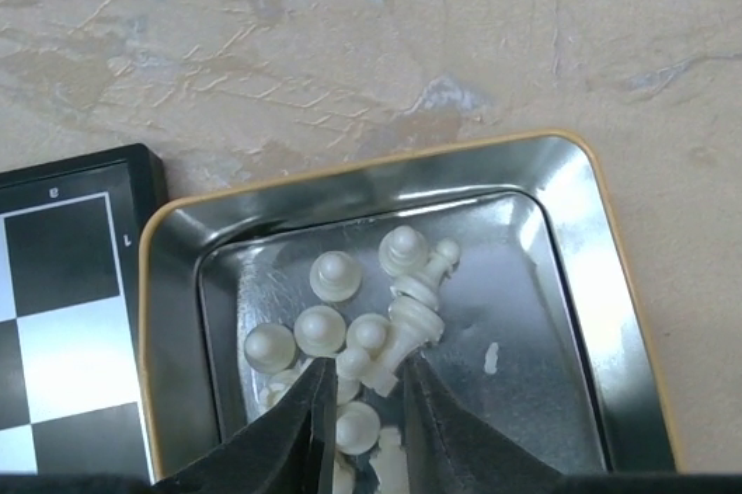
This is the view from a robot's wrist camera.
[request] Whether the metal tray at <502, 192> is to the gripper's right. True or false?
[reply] True
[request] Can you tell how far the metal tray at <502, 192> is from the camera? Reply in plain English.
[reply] Close to 7.6 inches.
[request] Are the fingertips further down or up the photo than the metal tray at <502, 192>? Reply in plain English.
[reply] The fingertips are further down in the photo.
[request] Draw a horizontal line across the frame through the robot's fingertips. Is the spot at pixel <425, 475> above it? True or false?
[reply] False.
